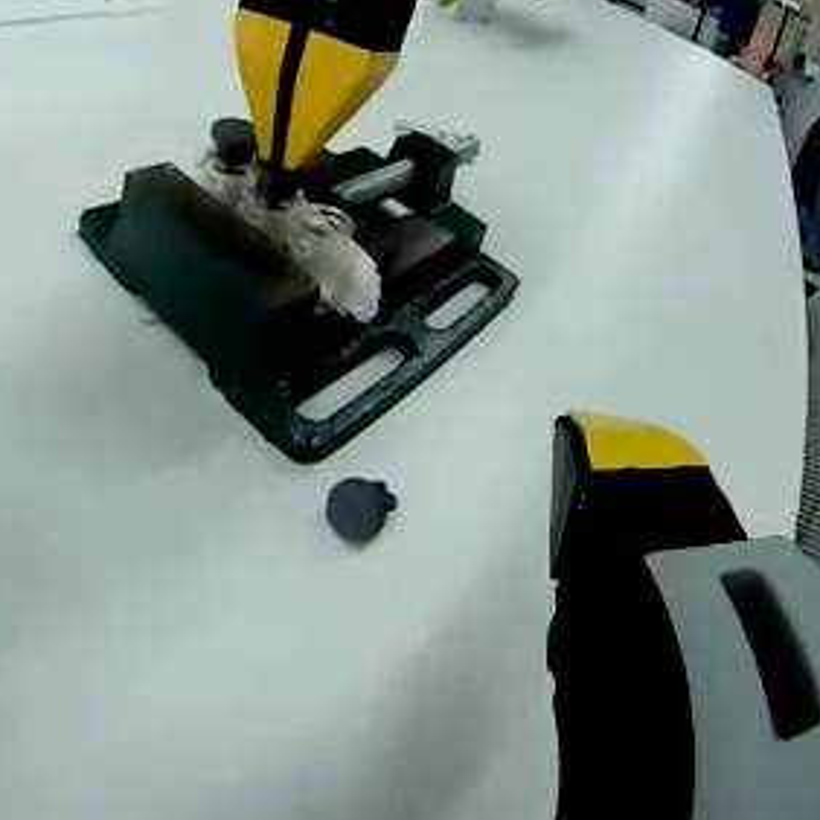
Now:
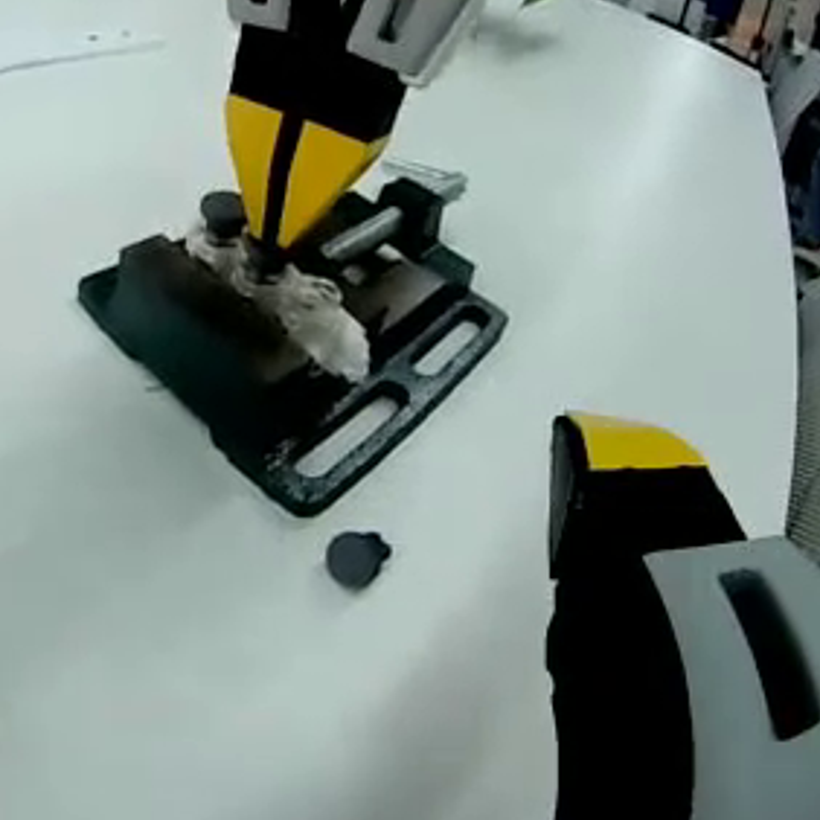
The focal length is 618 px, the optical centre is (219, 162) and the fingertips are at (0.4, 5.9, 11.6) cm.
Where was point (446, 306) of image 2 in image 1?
[456, 264]
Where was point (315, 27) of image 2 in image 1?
out of view
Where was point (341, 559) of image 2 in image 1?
[343, 509]
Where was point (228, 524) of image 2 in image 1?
[227, 467]
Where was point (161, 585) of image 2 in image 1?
[151, 528]
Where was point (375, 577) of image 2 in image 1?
[380, 530]
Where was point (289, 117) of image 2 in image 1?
[296, 28]
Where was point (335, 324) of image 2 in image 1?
[345, 255]
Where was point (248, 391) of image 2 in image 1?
[250, 322]
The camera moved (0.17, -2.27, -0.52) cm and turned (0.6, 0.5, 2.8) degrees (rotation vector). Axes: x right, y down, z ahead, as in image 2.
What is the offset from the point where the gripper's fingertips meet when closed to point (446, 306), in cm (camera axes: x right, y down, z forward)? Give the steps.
Match in image 1: (456, 264)
Lens distortion: too large to triangulate
Estimated depth ≈ 26.1 cm
Right of the camera ≈ 10.3 cm
Down from the camera ≈ 6.6 cm
From the fingertips = (right, down, depth) − fingertips = (10.3, 6.6, 26.1) − (0.4, 5.9, 11.6) = (9.9, 0.7, 14.5) cm
If I closed now, would that point be between the fingertips? no
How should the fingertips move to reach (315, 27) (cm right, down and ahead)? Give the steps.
Match in image 1: out of view, so can't triangulate
Estimated depth ≈ 17.7 cm
Right of the camera = (x − centre x) × depth ÷ focal length = (315 − 219) × 17.7 ÷ 618 = 2.7 cm
Down from the camera = (y − centre y) × depth ÷ focal length = (27 − 162) × 17.7 ÷ 618 = -3.9 cm
From the fingertips = (right, down, depth) − fingertips = (2.7, -3.9, 17.7) − (0.4, 5.9, 11.6) = (2.3, -9.8, 6.1) cm
If I closed now, would that point be between the fingertips? no
